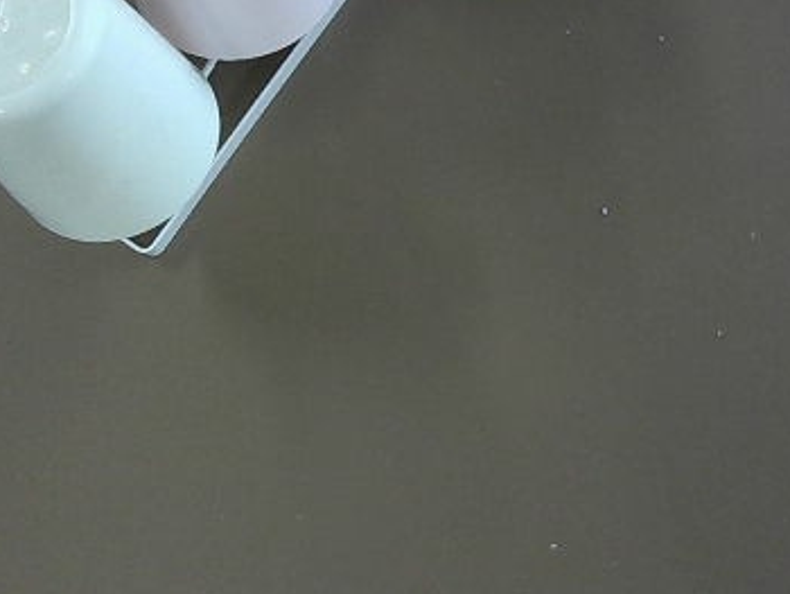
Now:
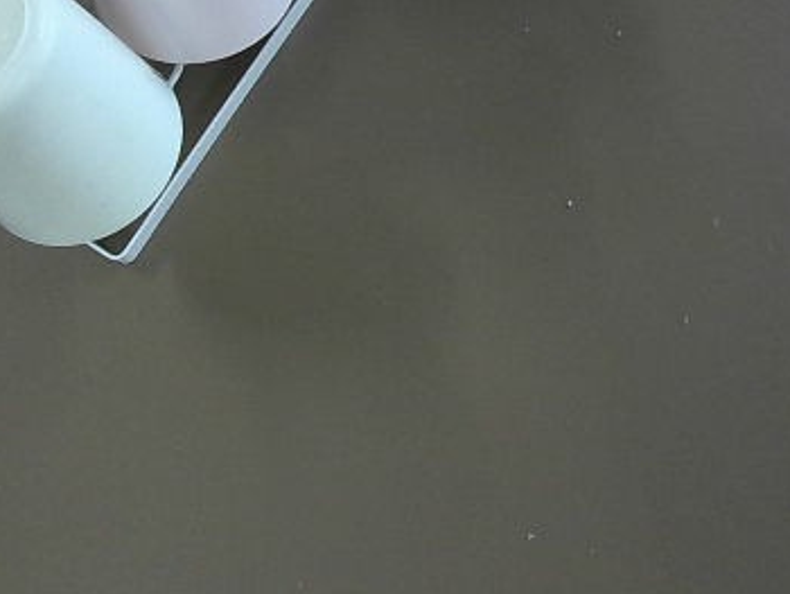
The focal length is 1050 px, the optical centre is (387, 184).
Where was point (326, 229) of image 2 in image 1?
[357, 228]
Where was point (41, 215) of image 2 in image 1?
[76, 212]
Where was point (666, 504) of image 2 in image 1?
[693, 519]
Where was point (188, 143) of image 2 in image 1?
[222, 139]
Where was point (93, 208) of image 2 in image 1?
[128, 206]
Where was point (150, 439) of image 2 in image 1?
[173, 434]
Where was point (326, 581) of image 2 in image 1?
[346, 583]
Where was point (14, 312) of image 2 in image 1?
[40, 301]
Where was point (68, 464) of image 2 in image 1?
[90, 456]
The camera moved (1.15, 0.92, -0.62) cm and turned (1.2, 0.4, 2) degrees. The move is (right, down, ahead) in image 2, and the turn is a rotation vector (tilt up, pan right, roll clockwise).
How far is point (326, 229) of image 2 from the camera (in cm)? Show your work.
Match in image 1: (357, 228)
Lens distortion: small
Corrected for the turn = (357, 228) rotated by (-1.2, -0.4, -2) degrees = (352, 251)
Shift in x = 352 - 326 = 26 px
Pixels from centre = 352 - 387 = -35 px
Depth = (focal length * move right - pixels from centre * move ahead) / shift = (1050 * 1.15 - (-35) * (-0.62)) / 26 = (1207.5 - 21.7) / 26 = 1185.8 / 26 = 45.6 cm
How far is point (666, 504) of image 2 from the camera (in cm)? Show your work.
Match in image 1: (693, 519)
Lens distortion: small
Corrected for the turn = (693, 519) rotated by (-1.2, -0.4, -2) degrees = (699, 532)
Shift in x = 699 - 666 = 33 px
Pixels from centre = 699 - 387 = 312 px
Depth = (focal length * move right - pixels from centre * move ahead) / shift = (1050 * 1.15 - 312 * (-0.62)) / 33 = (1207.5 - (-193.44)) / 33 = 1400.94 / 33 = 42.5 cm
